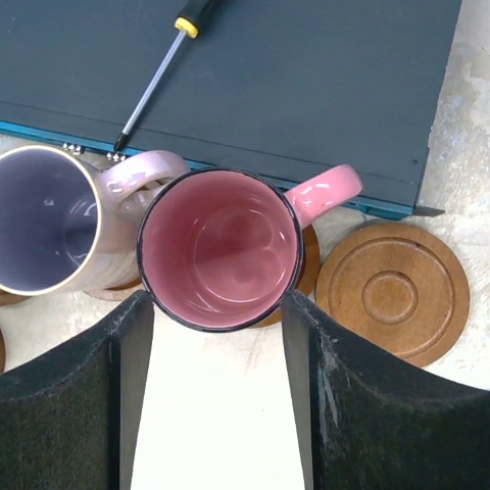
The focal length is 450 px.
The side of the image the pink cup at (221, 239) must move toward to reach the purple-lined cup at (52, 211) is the left.
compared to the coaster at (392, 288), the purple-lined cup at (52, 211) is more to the left in this shot.
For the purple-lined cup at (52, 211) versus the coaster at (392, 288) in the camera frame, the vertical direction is up.
